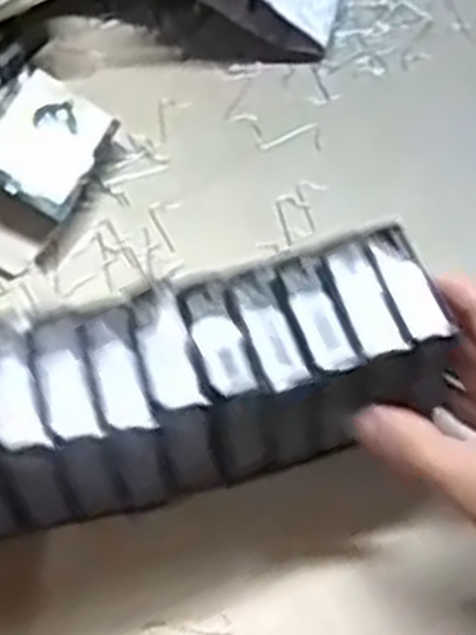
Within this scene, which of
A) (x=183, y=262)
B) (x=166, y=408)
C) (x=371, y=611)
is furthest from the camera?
(x=183, y=262)

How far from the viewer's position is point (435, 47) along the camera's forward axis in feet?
2.01

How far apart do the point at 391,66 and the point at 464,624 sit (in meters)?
0.32

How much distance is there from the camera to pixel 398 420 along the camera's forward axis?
40.4 centimetres

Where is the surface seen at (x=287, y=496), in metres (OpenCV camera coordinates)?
(0.021, 0.075, 0.455)

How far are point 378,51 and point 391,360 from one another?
0.858 ft

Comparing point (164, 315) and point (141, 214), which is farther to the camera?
point (141, 214)

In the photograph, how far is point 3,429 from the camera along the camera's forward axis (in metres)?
0.38

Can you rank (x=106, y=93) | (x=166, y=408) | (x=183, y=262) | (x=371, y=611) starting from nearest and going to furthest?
(x=166, y=408)
(x=371, y=611)
(x=183, y=262)
(x=106, y=93)

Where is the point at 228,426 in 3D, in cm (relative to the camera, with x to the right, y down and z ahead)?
(-0.4, 4.1, 40.3)

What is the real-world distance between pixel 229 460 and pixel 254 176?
0.620ft

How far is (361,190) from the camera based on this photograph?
0.55 meters

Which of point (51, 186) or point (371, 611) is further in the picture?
point (51, 186)

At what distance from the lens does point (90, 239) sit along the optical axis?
54.3 centimetres

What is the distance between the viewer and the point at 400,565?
0.44 metres

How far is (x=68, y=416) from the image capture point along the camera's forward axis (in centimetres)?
39.0

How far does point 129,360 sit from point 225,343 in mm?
36

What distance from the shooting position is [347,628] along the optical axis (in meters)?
0.43

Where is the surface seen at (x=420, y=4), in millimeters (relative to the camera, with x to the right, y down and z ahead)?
(107, -183, 630)

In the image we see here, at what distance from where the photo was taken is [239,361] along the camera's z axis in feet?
1.31

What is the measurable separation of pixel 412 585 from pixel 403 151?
9.62 inches

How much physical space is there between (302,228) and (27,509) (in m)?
0.21
